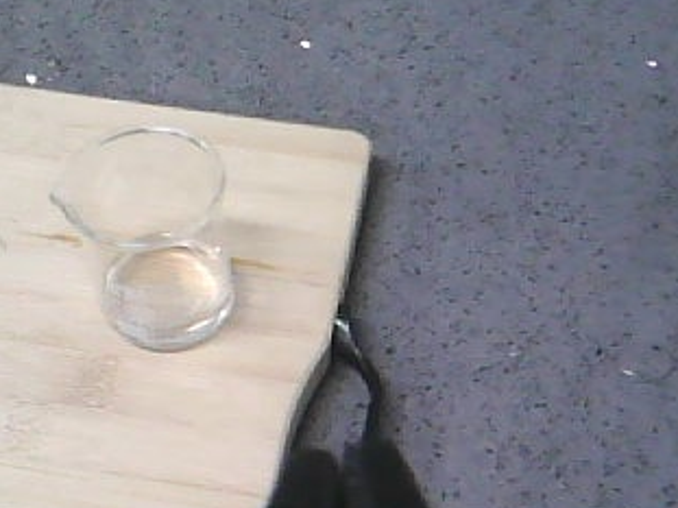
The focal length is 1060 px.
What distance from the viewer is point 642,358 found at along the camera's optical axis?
37.4 cm

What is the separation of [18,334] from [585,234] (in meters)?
0.210

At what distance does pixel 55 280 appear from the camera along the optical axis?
372mm

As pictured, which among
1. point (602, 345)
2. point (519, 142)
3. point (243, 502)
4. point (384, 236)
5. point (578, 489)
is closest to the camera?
point (243, 502)

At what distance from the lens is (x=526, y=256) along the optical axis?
1.319 feet

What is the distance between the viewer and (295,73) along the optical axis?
1.525 ft

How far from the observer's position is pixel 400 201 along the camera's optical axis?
1.372ft

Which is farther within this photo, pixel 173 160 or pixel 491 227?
pixel 491 227

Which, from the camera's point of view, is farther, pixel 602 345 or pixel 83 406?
pixel 602 345

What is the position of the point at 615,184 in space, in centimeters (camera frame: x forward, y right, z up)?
(42.4, 11.0, 2.8)

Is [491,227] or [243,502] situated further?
[491,227]

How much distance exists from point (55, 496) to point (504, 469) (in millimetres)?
140

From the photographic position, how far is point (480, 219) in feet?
1.354

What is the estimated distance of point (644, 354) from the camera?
14.74 inches

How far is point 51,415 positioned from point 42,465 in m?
0.017

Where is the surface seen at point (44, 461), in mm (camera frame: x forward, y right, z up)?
(329, -90, -63)

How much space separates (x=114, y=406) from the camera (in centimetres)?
34.0

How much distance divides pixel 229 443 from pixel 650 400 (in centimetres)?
14.3

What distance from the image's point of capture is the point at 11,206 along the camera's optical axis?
15.48 inches

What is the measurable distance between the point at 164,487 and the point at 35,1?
267 mm

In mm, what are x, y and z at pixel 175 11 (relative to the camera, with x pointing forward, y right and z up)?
(490, -75, 111)

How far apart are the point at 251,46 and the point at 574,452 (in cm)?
23.2

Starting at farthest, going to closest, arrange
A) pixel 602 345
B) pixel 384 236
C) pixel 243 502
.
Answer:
pixel 384 236, pixel 602 345, pixel 243 502
